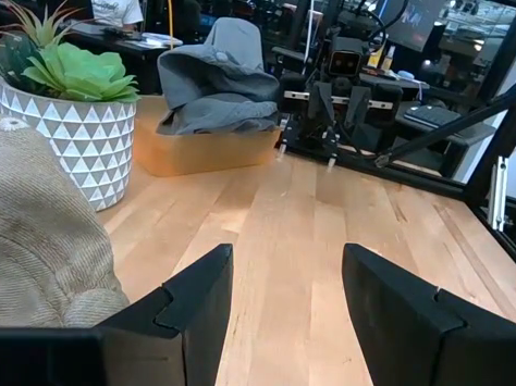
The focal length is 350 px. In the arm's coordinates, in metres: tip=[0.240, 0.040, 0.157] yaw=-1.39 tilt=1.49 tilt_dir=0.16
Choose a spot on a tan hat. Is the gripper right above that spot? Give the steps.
Tan hat: at (10, 254)
Going straight down, the gripper lands: below the image
Gap right in the image ≈ -0.087 m
Gap up in the image ≈ 0.002 m
Image right, in the arm's axes = (cos(yaw), sin(yaw)) = (cos(-1.39), sin(-1.39)) = (0.180, -0.984)
Image up, in the arm's axes = (-sin(yaw), cos(yaw)) = (0.984, 0.180)
Move = gap right × image right + gap up × image up = -0.087 × (0.180, -0.984) + 0.002 × (0.984, 0.180) = (-0.014, 0.086) m
New position = tip + move = (0.240, 0.040) + (-0.014, 0.086) = (0.226, 0.126) m
Distance to move = √((-0.014)² + 0.086²) = 0.087 m
Lined up (within 0.02 m)? 0.087 ≥ 0.02, so no
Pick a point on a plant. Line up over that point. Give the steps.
Plant: at (83, 75)
Going straight down, the gripper lands: below the image
Gap right in the image ≈ -0.183 m
Gap up in the image ≈ 0.267 m
Image right, in the arm's axes = (cos(yaw), sin(yaw)) = (cos(-1.39), sin(-1.39)) = (0.180, -0.984)
Image up, in the arm's axes = (-sin(yaw), cos(yaw)) = (0.984, 0.180)
Move = gap right × image right + gap up × image up = -0.183 × (0.180, -0.984) + 0.267 × (0.984, 0.180) = (0.230, 0.228) m
New position = tip + move = (0.240, 0.040) + (0.230, 0.228) = (0.470, 0.268) m
Distance to move = √(0.230² + 0.228²) = 0.324 m
Lined up before the move (within 0.02 m)? 0.324 ≥ 0.02, so no
